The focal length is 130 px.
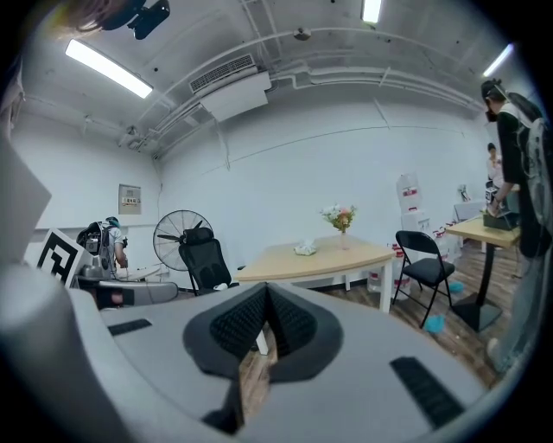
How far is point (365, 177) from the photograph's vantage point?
1.460 m

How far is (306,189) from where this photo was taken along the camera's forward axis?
164.3cm

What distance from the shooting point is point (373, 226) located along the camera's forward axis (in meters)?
1.438

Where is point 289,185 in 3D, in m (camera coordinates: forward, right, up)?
(1.692, 0.235, 0.467)

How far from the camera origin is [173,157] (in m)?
2.216

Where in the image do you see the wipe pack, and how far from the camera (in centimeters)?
[305,249], 98.2 centimeters

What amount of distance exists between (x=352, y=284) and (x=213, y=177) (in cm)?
258.3

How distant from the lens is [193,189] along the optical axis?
206.7 cm

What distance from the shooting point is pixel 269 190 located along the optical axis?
69.13 inches

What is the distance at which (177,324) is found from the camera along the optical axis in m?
0.044

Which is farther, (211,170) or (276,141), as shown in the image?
(211,170)

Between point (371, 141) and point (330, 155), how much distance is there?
26.67 inches

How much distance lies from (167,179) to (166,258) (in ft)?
6.279

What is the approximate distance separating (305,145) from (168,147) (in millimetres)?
2686

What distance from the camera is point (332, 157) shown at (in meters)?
1.558

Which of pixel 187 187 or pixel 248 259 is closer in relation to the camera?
pixel 248 259

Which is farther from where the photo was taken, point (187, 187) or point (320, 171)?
point (187, 187)

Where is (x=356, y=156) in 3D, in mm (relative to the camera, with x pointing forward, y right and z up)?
(1479, 1139, 873)
